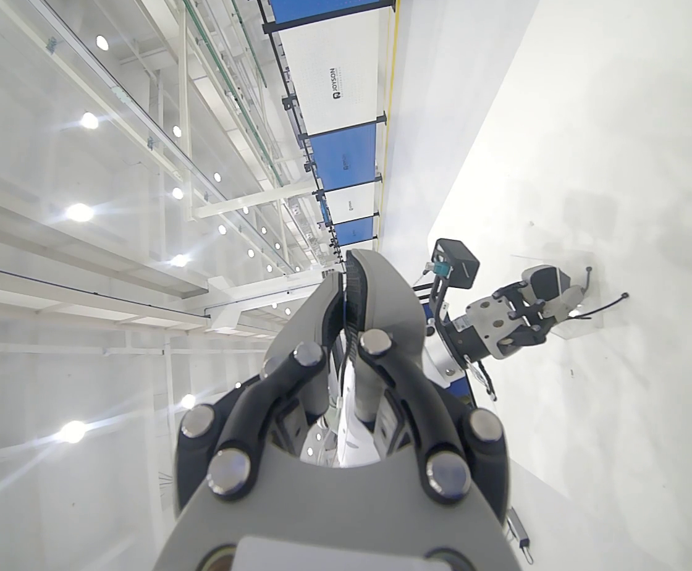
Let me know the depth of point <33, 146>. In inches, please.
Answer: Somewhere near 129 in.
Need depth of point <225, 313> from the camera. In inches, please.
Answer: About 228 in from the camera.
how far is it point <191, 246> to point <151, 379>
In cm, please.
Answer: It comes to 245 cm.
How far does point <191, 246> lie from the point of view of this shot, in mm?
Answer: Somewhere near 5432 mm.
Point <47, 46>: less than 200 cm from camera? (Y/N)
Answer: N
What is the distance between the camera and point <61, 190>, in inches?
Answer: 140 in or so.
